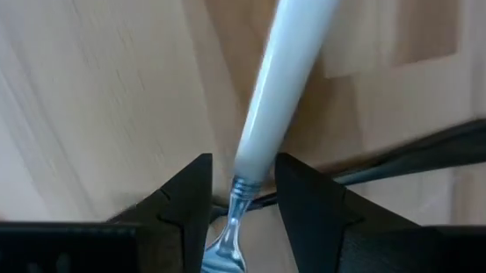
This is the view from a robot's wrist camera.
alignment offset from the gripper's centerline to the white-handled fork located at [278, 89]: Right: 0.8 cm / up: 3.2 cm.
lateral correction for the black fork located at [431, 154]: Right.
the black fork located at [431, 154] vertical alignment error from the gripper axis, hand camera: Up: 0.7 cm.
